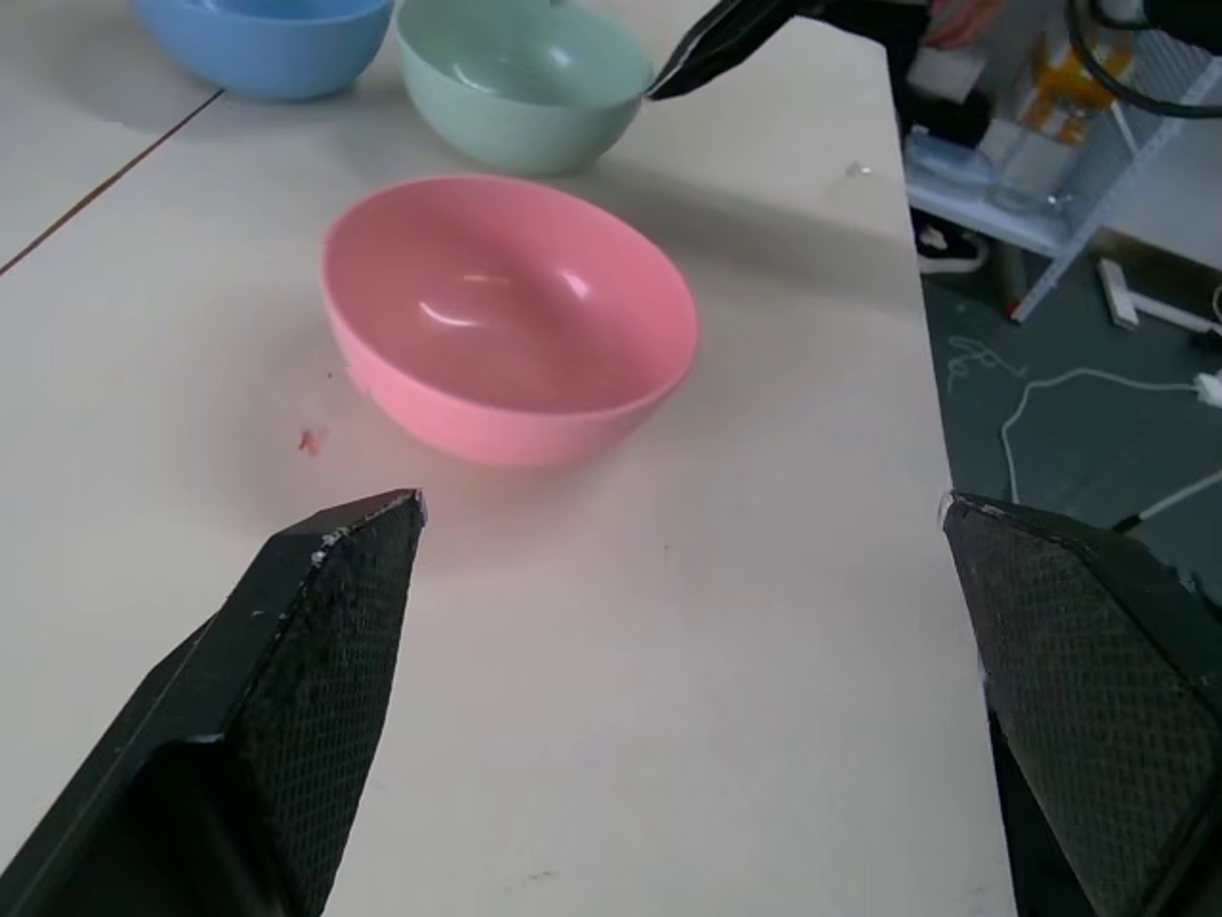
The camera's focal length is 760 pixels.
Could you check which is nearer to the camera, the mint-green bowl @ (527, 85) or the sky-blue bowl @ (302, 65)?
sky-blue bowl

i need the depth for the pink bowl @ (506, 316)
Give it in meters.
0.305

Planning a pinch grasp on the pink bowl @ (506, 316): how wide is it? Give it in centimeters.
12.2

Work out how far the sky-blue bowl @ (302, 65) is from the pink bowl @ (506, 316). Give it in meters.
0.168

